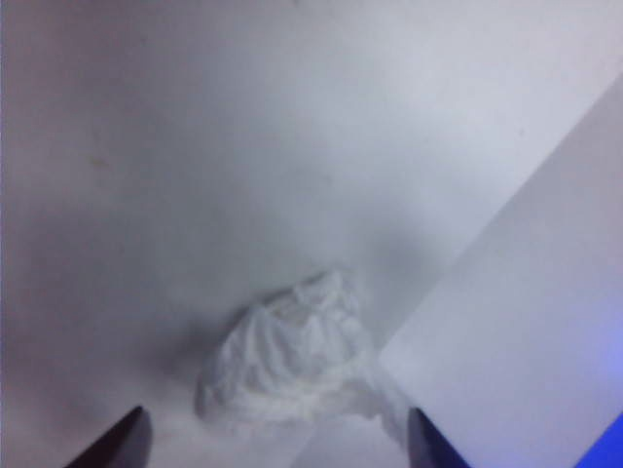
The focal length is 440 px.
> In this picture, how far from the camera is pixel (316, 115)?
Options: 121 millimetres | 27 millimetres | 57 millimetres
121 millimetres
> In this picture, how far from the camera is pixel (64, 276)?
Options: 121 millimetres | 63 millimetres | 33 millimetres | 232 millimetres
121 millimetres
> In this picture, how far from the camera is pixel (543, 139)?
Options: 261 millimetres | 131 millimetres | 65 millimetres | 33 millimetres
131 millimetres
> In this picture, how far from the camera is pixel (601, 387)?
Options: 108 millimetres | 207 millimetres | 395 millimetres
207 millimetres
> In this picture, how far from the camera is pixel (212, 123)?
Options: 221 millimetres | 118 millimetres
118 millimetres
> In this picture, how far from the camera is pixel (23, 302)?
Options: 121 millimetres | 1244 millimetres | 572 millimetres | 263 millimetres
121 millimetres
